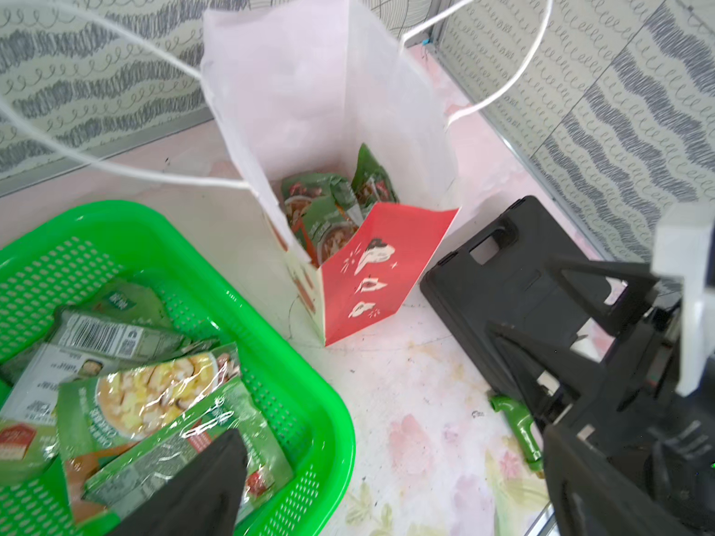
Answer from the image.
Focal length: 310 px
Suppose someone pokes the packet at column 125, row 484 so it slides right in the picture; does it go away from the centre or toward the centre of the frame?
toward the centre
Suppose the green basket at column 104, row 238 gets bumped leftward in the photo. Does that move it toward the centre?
no
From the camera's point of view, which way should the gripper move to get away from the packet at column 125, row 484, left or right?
right
